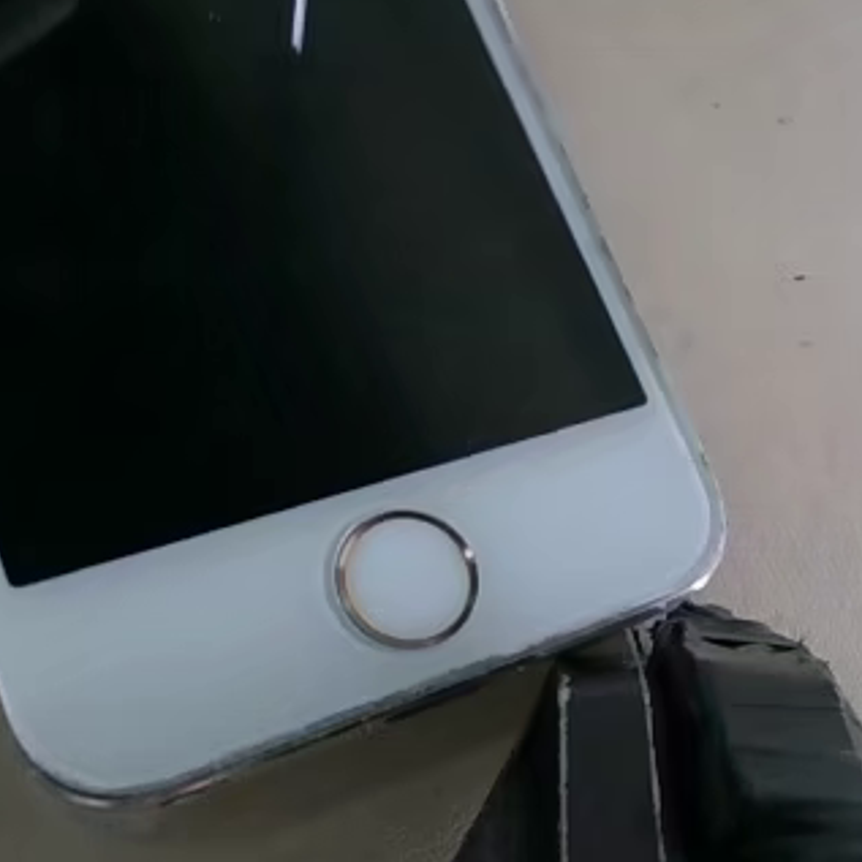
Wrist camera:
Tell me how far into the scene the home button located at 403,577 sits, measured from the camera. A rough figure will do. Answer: 9 cm
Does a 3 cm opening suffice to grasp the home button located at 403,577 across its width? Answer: yes
